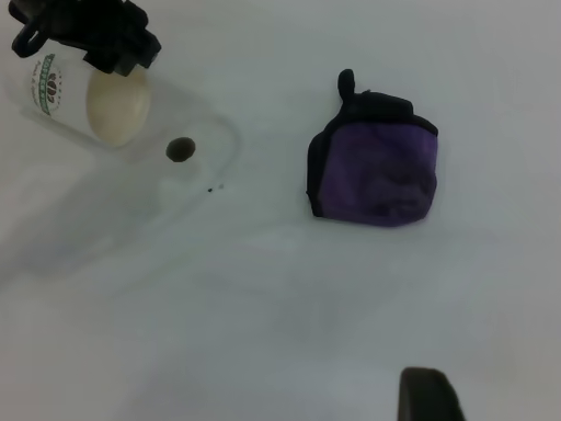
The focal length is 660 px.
1. Which is closer to the camera if you compare the stain at pixel <181, 150> and point <157, 29>?
The stain at pixel <181, 150> is nearer.
2. How big is the depth gap between point <537, 45> and point <75, 307>?
Around 13.1 cm, I think.
3. Of point <403, 328> and point <127, 165>, which one is farther from the camera?
That's point <127, 165>.
4. Distance of the cup at pixel <90, 90> relative to the rag at pixel <374, 166>?
About 26.1 cm, straight-line.
5. How far away does the cup at pixel <90, 90> sit from the point where this was shot?
Approximately 60.0 cm.
